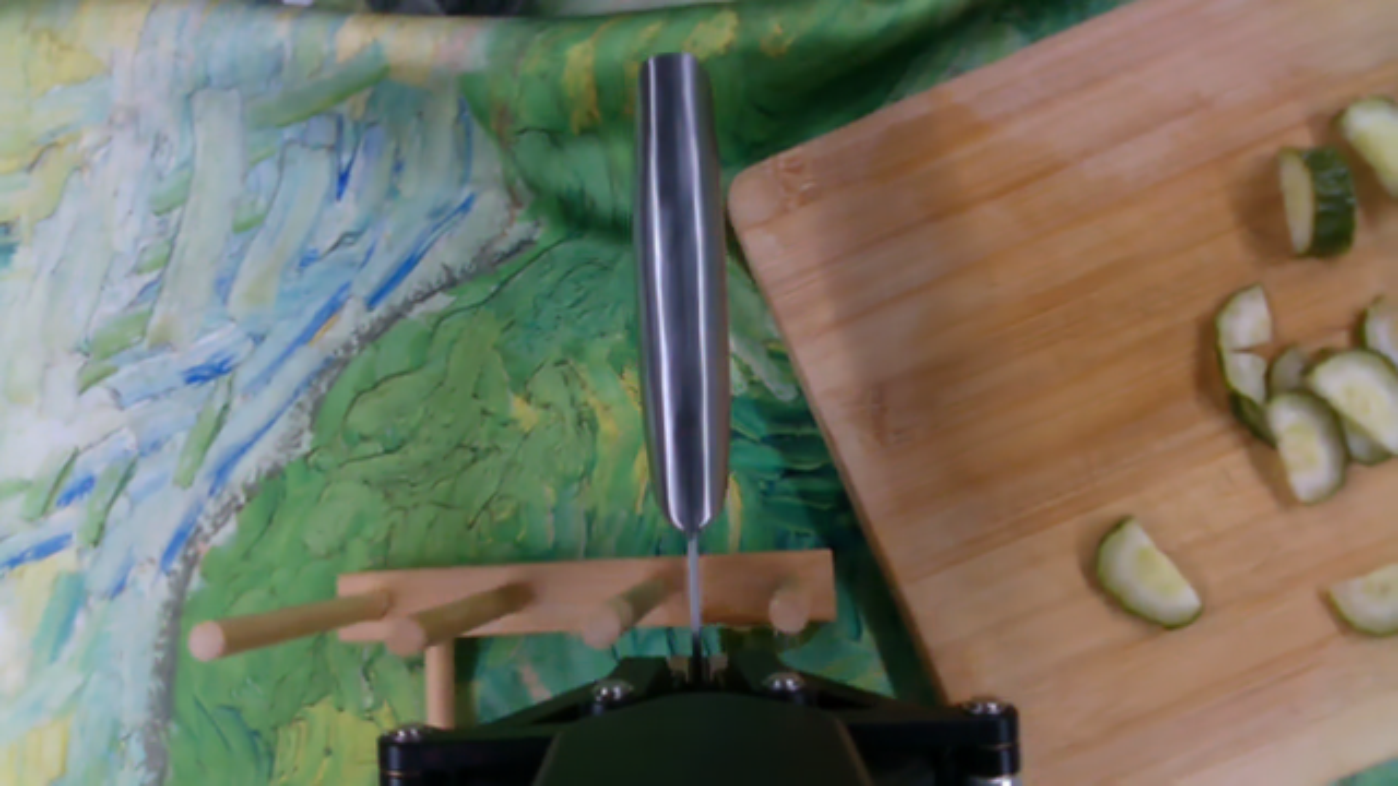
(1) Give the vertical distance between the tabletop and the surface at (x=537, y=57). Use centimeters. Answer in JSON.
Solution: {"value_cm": 3.7}
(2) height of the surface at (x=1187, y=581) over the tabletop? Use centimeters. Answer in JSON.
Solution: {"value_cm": 1.5}
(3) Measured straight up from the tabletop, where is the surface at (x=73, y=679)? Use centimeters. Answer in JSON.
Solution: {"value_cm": 0.0}
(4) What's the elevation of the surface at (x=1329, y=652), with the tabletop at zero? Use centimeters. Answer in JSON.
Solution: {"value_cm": 1.6}
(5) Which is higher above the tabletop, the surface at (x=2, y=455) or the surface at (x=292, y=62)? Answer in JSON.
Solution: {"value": "surface at (x=292, y=62)"}
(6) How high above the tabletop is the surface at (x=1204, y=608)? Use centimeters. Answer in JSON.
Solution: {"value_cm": 1.5}
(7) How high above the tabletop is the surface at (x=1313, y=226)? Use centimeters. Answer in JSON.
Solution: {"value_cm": 2.3}
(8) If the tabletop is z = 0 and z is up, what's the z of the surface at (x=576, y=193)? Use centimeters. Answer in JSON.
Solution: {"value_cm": 1.5}
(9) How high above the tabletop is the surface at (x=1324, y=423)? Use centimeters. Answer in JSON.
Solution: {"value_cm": 2.4}
